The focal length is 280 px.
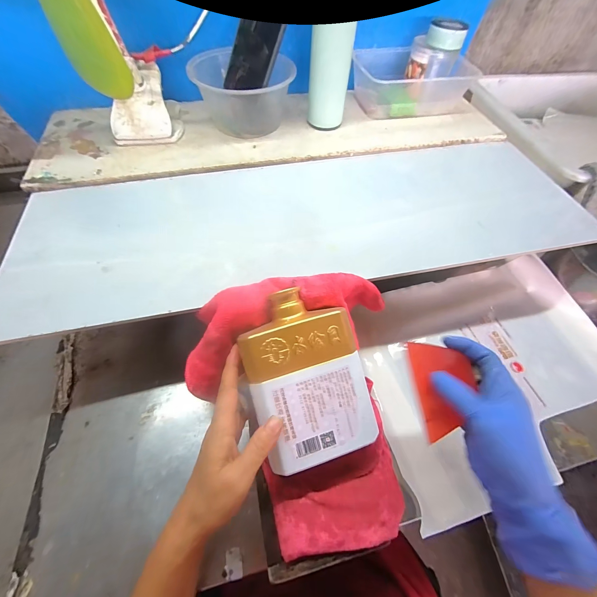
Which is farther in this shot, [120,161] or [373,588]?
[120,161]

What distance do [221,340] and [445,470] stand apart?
30.3cm

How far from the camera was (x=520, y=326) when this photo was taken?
17.19 inches

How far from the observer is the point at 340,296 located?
30.4 centimetres

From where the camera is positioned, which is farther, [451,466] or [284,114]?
[284,114]

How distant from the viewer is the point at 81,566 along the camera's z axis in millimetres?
278

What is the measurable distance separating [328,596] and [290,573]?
169 mm

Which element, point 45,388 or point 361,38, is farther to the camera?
point 361,38

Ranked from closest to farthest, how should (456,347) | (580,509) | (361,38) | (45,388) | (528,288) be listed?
(456,347)
(45,388)
(528,288)
(361,38)
(580,509)

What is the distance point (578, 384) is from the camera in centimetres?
39.4

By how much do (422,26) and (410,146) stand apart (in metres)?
0.258

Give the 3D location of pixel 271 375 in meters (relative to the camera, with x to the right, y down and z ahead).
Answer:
(-0.025, 0.070, 0.252)

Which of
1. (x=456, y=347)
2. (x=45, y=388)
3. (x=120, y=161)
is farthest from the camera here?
(x=120, y=161)

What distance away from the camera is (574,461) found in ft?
1.099

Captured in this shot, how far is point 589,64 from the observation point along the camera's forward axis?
2.221ft

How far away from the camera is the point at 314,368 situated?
0.259 m

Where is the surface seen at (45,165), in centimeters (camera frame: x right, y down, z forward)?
(-36.9, -19.4, 40.3)

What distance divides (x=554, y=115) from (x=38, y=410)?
4.010 feet

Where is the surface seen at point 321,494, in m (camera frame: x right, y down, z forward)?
(0.023, 0.194, 0.274)

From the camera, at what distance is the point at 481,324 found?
0.445 m

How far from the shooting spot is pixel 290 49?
0.417m

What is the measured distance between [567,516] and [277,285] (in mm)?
295

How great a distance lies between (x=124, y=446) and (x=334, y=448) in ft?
0.856
